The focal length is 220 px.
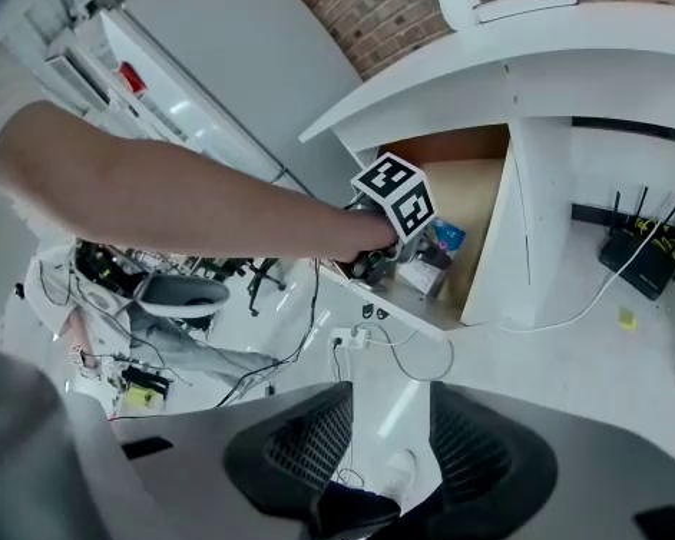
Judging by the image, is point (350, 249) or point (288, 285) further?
point (288, 285)

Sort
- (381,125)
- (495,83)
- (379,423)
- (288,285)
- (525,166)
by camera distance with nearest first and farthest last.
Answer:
1. (495,83)
2. (525,166)
3. (381,125)
4. (379,423)
5. (288,285)

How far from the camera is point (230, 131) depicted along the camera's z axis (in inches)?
24.49

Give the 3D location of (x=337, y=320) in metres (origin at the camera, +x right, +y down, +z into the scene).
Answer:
(-0.005, 0.291, 1.250)

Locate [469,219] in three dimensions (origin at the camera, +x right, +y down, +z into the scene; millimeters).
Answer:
(241, -96, 346)

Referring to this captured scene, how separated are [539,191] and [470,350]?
62.7 cm

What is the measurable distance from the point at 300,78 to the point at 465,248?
829 mm

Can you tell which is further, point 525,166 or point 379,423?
point 379,423

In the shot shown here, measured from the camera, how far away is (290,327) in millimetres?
1552

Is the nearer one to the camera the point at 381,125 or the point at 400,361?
the point at 381,125

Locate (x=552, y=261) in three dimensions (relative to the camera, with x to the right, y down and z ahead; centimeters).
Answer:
(63.9, -3.0, 45.3)

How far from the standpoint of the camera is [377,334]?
1.003 m

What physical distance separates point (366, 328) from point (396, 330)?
0.178 m

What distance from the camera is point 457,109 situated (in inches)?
7.83

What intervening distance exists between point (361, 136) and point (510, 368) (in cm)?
80.7

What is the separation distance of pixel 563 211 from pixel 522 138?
1.676ft

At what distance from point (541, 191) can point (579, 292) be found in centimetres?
57.8

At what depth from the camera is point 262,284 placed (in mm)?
2306

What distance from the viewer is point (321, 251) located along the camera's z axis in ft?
0.808

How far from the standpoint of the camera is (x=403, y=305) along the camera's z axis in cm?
28.7

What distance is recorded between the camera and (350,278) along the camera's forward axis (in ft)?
0.982

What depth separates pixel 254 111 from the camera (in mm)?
629

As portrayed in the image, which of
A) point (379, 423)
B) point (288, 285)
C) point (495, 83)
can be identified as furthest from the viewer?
point (288, 285)
